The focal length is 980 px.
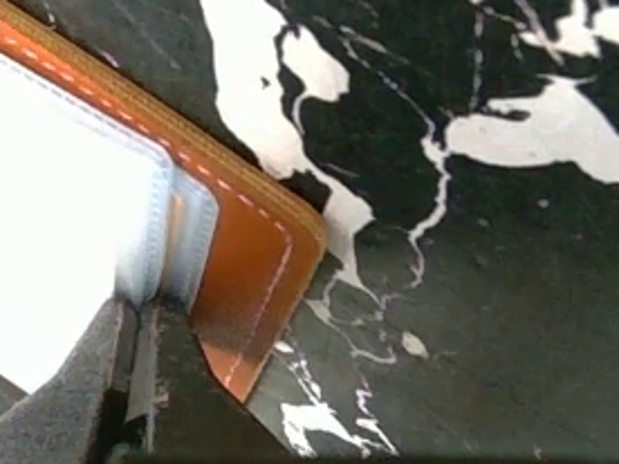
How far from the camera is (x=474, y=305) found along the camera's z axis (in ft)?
0.36

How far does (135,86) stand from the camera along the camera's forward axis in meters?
0.12

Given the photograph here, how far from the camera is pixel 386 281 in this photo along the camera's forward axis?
0.12 m

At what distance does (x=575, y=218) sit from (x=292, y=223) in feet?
0.12

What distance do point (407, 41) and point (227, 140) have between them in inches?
1.31

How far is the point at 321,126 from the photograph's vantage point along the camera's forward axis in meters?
0.10

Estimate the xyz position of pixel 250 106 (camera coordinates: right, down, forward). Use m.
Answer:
(-0.007, -0.014, 0.106)

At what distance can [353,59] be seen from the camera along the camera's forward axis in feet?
0.30

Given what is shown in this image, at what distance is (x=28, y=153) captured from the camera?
0.13m

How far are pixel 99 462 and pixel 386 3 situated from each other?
0.05 metres

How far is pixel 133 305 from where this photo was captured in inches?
5.50

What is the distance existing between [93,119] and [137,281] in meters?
0.03

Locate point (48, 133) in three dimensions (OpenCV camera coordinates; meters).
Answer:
(-0.035, -0.013, 0.127)

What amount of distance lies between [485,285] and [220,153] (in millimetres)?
34

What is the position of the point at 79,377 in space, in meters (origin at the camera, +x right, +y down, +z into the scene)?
(-0.025, 0.016, 0.105)

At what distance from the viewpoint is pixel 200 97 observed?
4.33 inches

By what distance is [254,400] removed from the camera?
168 millimetres
